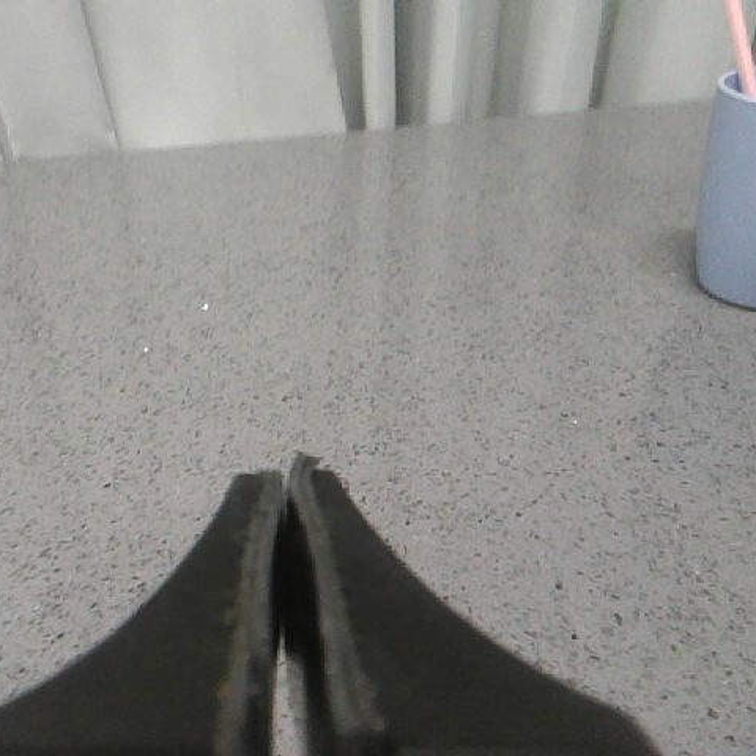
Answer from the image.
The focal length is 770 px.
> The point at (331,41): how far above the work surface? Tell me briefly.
It's 74 mm up.
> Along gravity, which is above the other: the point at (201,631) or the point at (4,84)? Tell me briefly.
The point at (201,631) is higher.
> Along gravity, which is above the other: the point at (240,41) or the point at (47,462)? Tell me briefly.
It's the point at (240,41).
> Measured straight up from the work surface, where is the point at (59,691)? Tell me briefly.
It's 159 mm up.
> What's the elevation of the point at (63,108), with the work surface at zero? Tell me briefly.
It's 43 mm up.
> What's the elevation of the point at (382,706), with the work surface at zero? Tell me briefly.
It's 159 mm up.
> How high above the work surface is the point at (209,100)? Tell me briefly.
Its height is 38 mm.
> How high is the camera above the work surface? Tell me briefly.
It's 216 mm up.
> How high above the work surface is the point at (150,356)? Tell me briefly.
It's 0 mm up.
